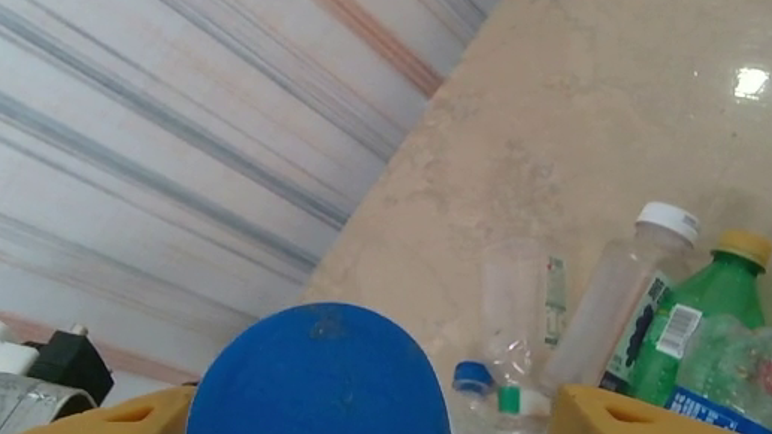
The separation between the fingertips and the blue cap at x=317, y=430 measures 0.02 m.
